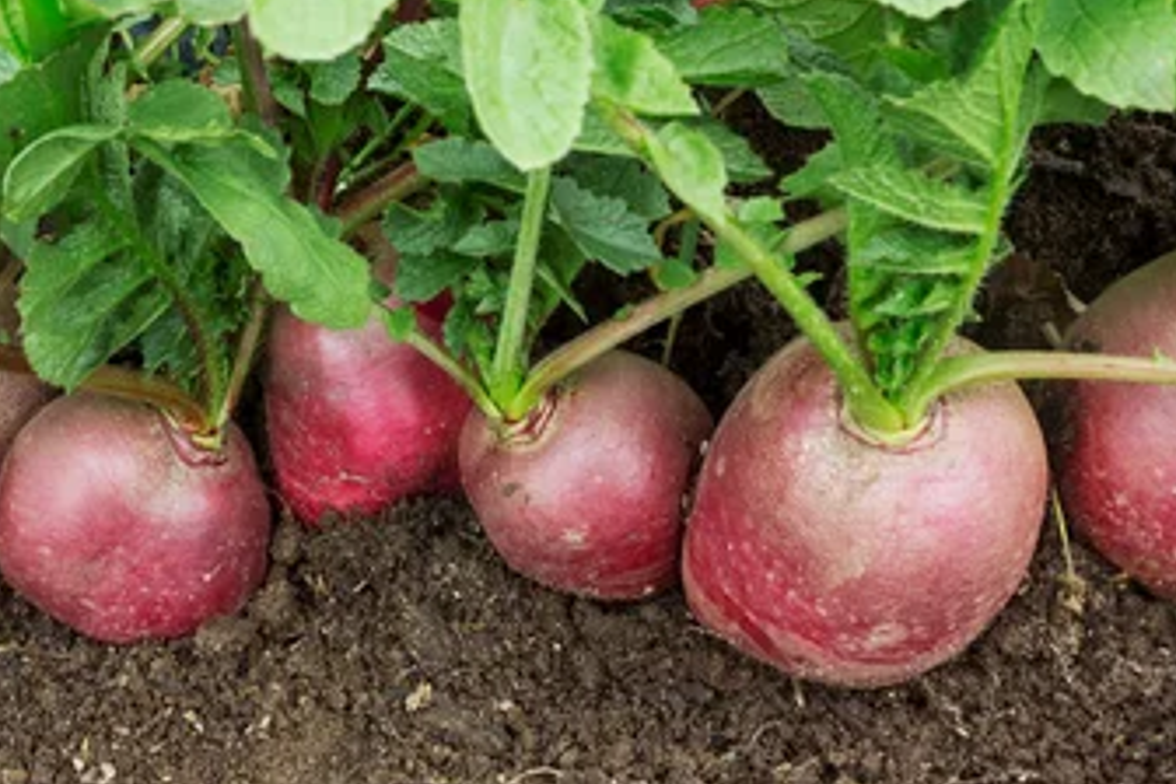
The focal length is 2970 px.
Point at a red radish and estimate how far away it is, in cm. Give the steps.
Position in the image: (859, 526)
Edges: (684, 554), (1044, 495)
Size in the image = sqrt((1044 - 684)^2 + (554 - 495)^2) = 365 px
Real size ≈ 4.7 cm
Distance from the camera = focal length * real size / size in the image = 2970 * 4.7 / 365 = 38.2 cm
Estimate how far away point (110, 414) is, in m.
0.426
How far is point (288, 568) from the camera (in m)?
0.442
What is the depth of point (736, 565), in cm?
39.6
